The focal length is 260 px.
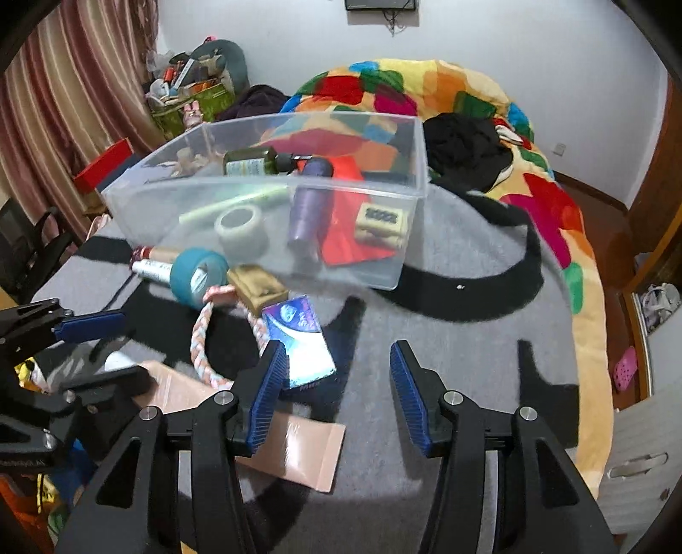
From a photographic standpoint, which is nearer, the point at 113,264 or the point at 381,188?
the point at 381,188

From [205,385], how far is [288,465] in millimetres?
56

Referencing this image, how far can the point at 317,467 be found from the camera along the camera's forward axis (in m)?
0.09

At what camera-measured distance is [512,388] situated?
0.375 ft

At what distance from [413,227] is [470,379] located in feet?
0.42

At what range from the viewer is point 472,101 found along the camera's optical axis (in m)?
0.58

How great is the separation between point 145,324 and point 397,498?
188 mm

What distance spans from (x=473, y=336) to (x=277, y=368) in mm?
112

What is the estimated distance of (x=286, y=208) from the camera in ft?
0.44

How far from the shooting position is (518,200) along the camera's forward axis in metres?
0.39

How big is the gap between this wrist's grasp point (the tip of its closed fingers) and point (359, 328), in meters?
0.03

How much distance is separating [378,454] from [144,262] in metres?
0.22

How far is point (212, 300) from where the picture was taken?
0.488ft

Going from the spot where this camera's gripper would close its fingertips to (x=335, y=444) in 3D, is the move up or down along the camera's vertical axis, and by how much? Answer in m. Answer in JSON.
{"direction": "down", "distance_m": 0.035}

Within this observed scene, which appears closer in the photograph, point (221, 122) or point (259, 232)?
point (259, 232)

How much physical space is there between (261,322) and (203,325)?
0.04m

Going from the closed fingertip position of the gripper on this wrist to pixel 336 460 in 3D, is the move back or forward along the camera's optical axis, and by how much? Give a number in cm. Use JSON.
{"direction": "back", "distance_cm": 3.3}

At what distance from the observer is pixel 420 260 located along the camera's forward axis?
7.18 inches

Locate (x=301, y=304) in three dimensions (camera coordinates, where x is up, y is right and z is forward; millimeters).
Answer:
(-12, -19, 147)

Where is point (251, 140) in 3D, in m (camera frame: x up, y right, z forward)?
(0.162, -0.095, 0.258)

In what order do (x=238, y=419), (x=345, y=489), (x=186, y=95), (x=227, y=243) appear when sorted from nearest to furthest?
(x=238, y=419) → (x=345, y=489) → (x=227, y=243) → (x=186, y=95)

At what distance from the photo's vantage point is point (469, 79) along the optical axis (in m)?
0.55

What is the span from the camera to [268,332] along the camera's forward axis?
0.447 feet

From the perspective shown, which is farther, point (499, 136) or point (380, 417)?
point (499, 136)

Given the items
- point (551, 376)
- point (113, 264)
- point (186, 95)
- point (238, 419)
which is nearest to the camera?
point (238, 419)

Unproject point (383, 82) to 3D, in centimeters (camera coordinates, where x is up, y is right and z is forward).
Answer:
(61.7, 15.0, 63.1)

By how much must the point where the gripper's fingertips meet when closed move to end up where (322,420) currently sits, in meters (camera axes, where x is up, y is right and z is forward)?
(-0.029, -0.007, -0.016)
